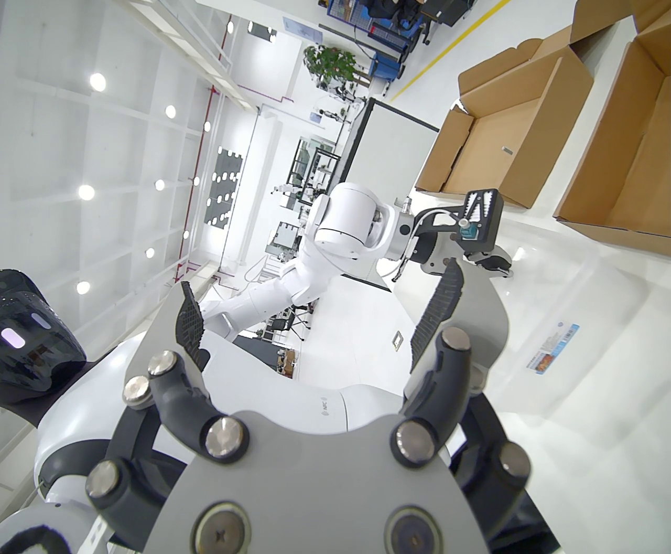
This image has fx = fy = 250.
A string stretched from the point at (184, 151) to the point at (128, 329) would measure 3.74 meters.
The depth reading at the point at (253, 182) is 5.64 meters.
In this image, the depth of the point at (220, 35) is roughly 4.33 meters.
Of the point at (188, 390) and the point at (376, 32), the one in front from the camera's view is the point at (188, 390).
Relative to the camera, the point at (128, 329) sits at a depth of 5.01 meters.
